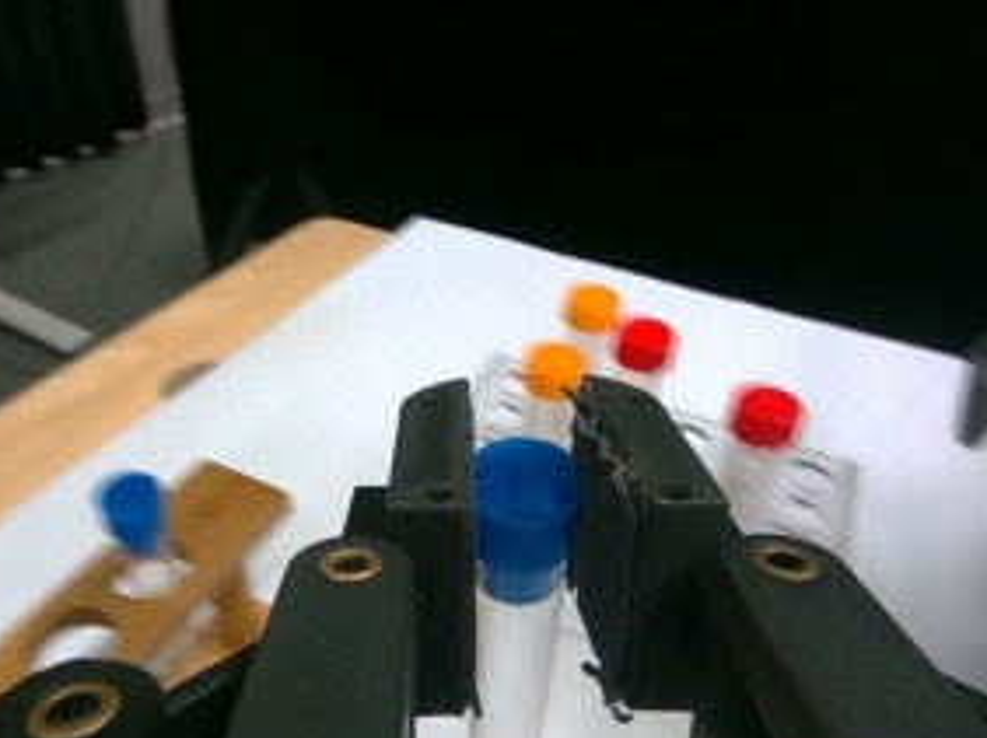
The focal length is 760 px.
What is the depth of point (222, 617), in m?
0.270
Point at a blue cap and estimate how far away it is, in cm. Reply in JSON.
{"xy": [134, 501], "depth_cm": 19.3}
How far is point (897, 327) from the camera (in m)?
0.964
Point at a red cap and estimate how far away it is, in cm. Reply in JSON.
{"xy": [768, 410], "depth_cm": 22.8}
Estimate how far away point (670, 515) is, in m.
0.073
